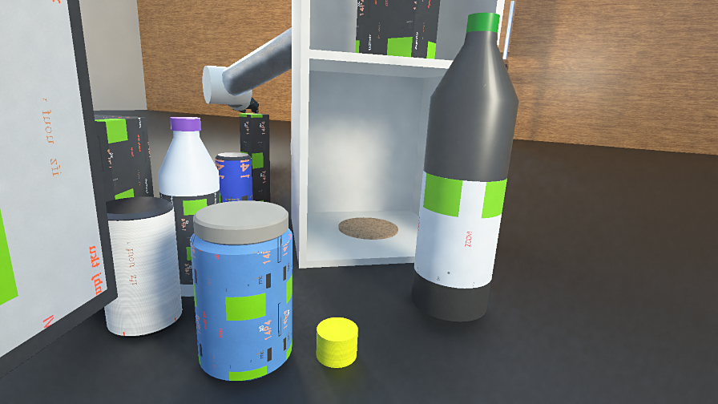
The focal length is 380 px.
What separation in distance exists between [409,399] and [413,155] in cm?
51.8

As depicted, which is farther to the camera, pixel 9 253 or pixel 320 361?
pixel 320 361

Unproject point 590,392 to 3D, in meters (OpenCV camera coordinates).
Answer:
(0.194, 0.159, 0.318)

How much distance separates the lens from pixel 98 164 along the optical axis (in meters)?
0.240

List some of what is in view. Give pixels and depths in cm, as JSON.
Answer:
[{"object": "bottle", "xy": [465, 177], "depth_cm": 37.0}, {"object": "coaster", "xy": [368, 228], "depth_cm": 64.6}, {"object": "can", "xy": [143, 267], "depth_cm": 34.0}, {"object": "jar", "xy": [242, 288], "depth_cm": 28.2}]

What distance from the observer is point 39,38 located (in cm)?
19.4

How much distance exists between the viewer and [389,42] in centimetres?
50.4

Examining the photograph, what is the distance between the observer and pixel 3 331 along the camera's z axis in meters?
0.188

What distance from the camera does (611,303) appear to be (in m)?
0.467

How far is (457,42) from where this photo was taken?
580 mm

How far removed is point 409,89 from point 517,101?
0.370 m

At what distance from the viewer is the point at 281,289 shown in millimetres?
304

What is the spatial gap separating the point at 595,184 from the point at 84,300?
134.1cm

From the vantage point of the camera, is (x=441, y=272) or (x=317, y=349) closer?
(x=317, y=349)

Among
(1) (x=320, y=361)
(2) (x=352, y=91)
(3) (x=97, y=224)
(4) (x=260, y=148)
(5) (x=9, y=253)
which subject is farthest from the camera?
(4) (x=260, y=148)

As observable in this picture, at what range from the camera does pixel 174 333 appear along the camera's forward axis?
1.200ft

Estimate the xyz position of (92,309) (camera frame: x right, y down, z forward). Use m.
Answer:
(-0.171, 0.069, 0.244)

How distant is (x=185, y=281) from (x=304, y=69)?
281 mm
